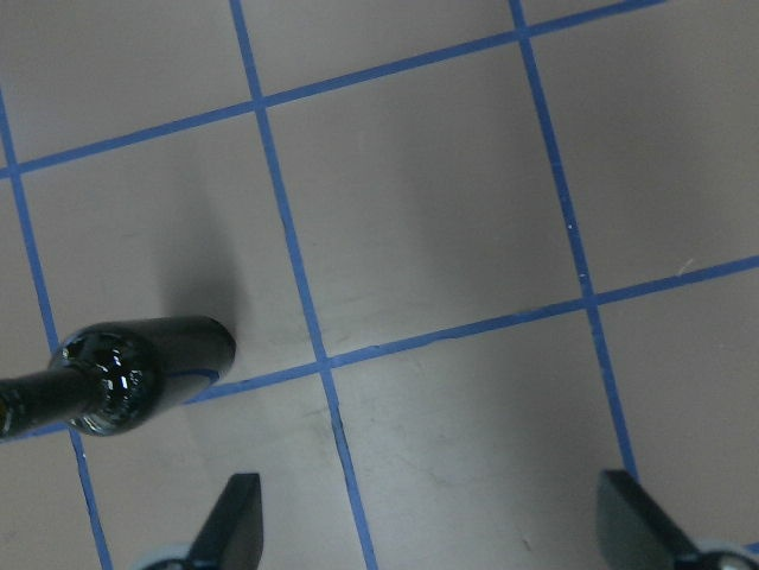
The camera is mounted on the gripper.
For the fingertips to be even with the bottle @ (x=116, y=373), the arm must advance 0.170 meters.
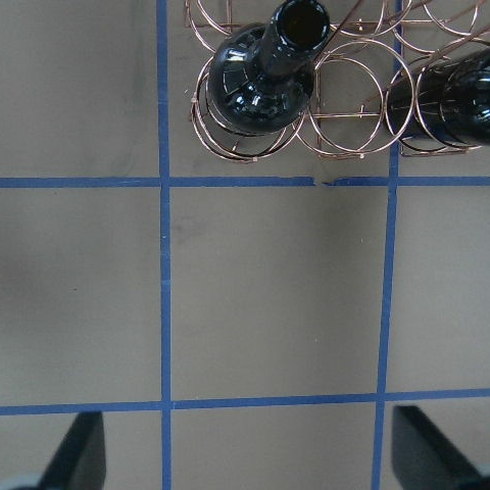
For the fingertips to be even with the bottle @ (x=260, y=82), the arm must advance 0.138 meters.
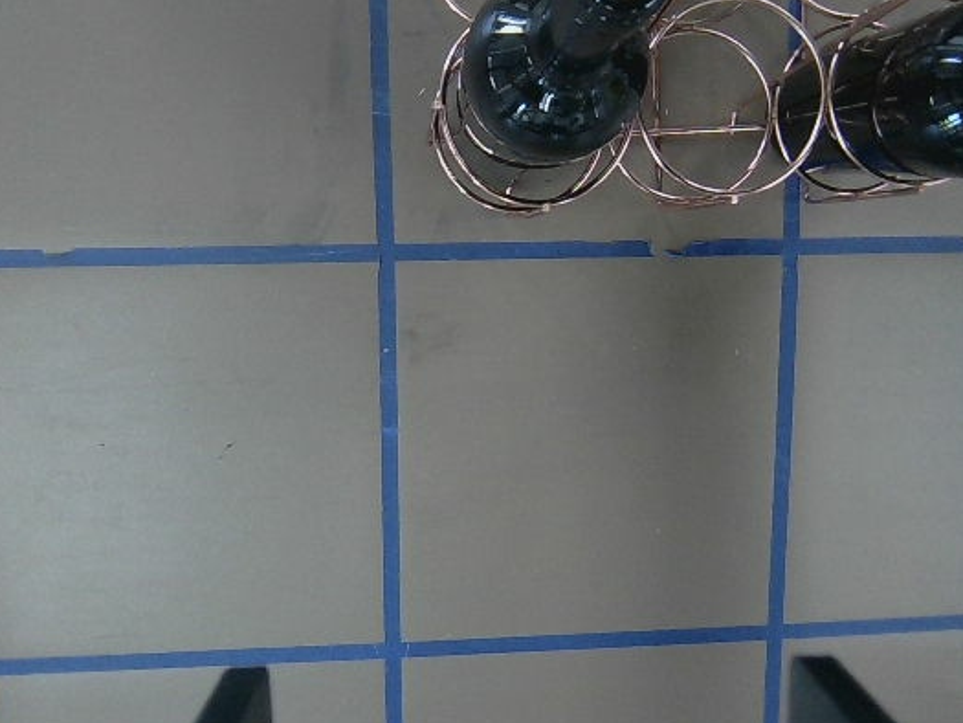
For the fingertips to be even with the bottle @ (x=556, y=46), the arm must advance 0.132 meters.
